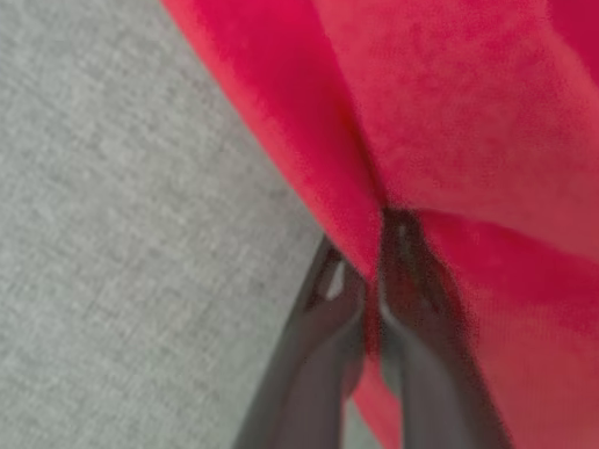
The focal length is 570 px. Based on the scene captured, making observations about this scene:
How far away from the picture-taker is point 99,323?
0.11 meters

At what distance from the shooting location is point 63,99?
9.7 centimetres

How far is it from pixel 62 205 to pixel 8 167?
11 millimetres

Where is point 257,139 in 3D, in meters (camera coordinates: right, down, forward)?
(-0.007, -0.014, 0.096)

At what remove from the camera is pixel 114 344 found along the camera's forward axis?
0.12 m

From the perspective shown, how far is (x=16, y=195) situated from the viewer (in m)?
0.10

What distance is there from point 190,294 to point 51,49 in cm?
4.8

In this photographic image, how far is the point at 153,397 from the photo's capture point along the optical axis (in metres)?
0.12

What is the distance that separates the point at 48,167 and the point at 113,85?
1.9 cm

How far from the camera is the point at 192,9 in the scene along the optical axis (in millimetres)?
85

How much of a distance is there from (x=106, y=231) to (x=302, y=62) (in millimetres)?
47

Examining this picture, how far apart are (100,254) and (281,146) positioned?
0.136 feet

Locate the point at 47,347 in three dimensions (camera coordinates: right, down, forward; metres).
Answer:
(-0.049, 0.024, 0.118)

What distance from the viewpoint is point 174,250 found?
10.6 centimetres

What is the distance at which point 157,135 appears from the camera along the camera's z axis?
9.8 cm

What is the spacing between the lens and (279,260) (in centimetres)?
10.4

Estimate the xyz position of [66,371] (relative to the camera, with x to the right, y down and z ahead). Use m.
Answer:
(-0.046, 0.029, 0.120)
